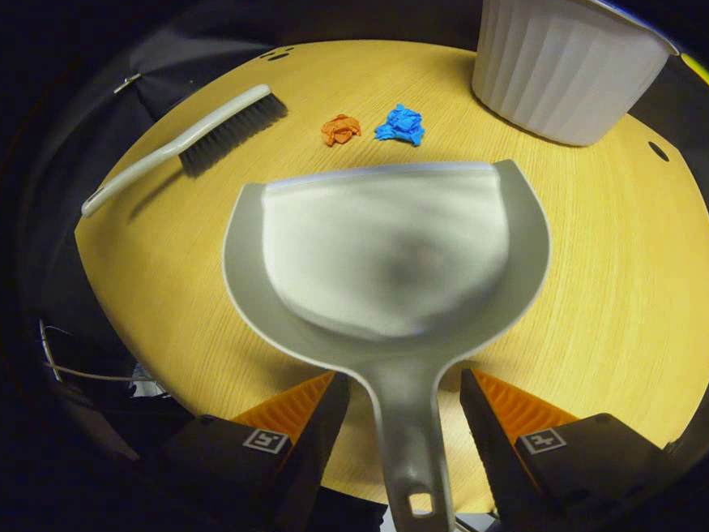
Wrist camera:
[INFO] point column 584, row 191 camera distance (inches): 6.4
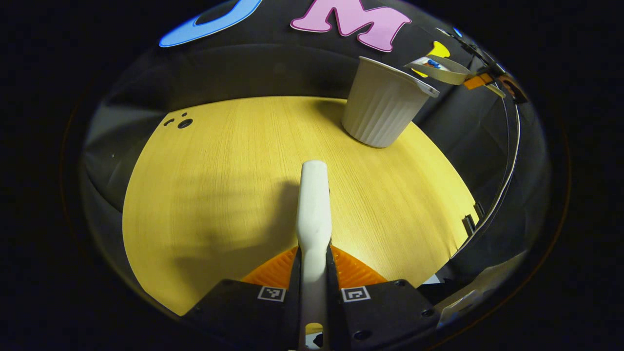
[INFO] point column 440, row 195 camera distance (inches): 13.0
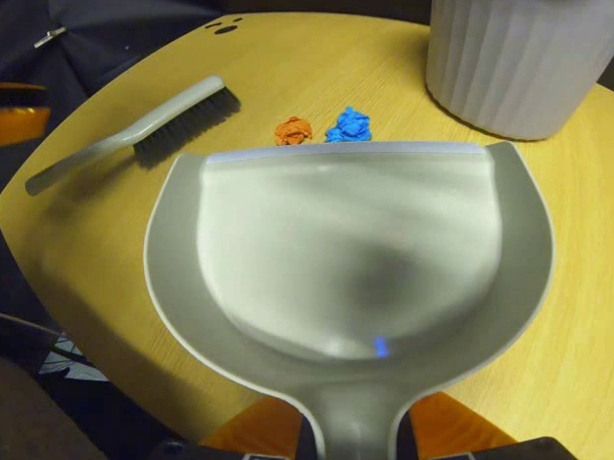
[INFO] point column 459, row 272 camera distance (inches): 6.2
